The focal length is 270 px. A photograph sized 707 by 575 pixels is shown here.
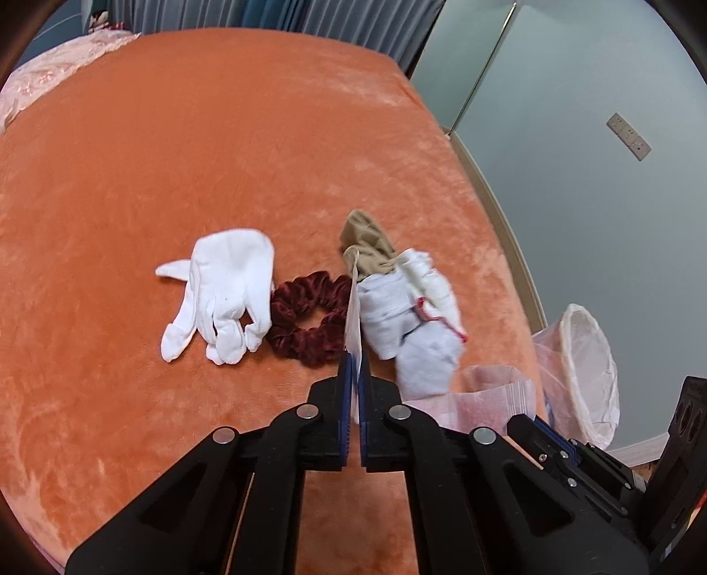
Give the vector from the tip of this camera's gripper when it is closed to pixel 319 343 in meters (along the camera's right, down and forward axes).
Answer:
(-0.026, 0.007, 0.071)

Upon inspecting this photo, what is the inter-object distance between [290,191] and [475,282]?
9.76 inches

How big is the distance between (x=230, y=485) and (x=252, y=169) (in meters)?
0.324

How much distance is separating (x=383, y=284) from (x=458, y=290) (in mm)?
147

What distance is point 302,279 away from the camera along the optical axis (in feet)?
0.707

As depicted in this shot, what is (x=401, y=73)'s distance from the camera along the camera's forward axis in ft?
2.779

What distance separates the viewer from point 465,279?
1.023ft

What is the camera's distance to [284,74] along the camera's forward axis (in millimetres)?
486

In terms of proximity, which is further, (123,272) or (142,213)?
(142,213)

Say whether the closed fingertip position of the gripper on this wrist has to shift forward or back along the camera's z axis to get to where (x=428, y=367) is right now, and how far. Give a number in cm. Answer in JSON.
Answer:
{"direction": "forward", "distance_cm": 5.8}

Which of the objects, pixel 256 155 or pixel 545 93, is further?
pixel 545 93

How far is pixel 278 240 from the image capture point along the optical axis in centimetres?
25.6

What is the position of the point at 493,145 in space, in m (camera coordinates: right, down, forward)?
(0.876, -0.897, 1.384)

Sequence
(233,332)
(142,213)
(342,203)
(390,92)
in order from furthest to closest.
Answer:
(390,92)
(342,203)
(142,213)
(233,332)

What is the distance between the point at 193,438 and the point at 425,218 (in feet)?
1.150

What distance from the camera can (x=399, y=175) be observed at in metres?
0.378

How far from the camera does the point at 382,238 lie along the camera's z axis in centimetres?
24.7

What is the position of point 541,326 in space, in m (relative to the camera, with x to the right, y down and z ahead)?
(0.855, 0.178, 1.026)

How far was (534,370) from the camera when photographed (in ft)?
0.931

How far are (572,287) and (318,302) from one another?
1180 millimetres

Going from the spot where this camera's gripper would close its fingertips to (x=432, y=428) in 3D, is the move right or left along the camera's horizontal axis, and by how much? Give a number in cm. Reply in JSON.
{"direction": "right", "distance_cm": 2.4}

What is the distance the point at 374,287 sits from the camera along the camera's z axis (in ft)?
0.617

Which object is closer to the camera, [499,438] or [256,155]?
[499,438]

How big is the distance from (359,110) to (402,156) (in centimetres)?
16.3

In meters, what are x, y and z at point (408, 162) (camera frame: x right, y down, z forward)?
(0.090, -0.207, 0.409)

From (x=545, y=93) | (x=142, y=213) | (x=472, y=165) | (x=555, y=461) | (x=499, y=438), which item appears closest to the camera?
(x=499, y=438)

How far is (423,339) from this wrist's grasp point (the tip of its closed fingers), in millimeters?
82
